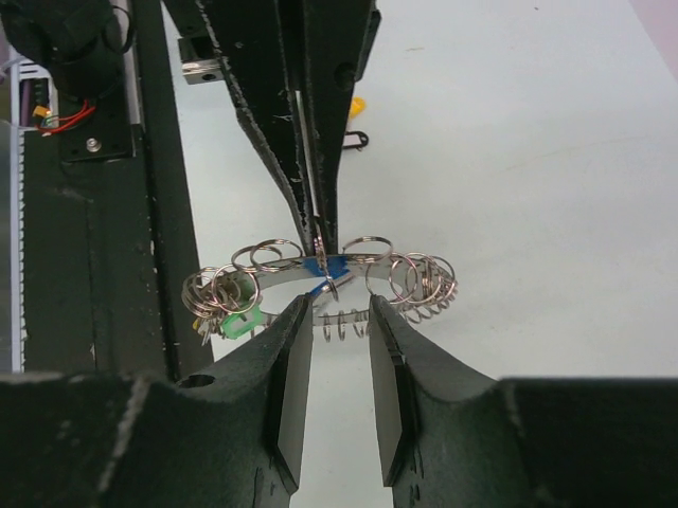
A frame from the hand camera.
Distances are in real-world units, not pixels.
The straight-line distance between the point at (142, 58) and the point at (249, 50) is 46.6 centimetres.
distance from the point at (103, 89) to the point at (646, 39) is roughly 75.0 centimetres
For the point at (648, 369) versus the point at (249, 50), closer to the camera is the point at (249, 50).
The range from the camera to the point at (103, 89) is 44.2 centimetres.
